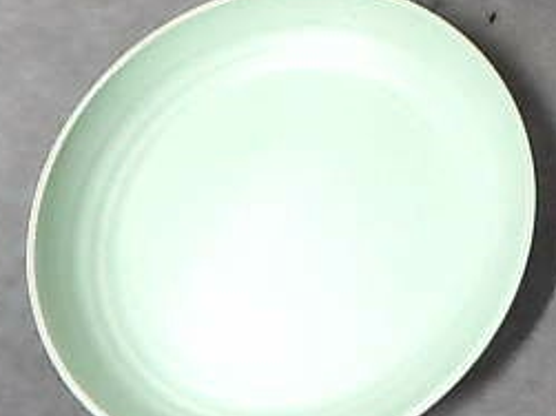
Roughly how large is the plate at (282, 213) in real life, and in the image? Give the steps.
Actual span ≈ 19.7 cm
Edges: (94, 413), (467, 40)
Apparent span = √((467 − 94)² + (413 − 40)²) = 528 px
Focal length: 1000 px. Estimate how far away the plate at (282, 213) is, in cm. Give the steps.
Depth = focal length × actual span ÷ apparent span = 1000 × 19.7 ÷ 528 = 37.3 cm
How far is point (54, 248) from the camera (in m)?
0.397
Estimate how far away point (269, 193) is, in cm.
39.9
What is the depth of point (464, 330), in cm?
35.0
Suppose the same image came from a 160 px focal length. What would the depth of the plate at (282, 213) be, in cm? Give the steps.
Depth = focal length × actual span ÷ apparent span = 160 × 19.7 ÷ 528 = 6.0 cm
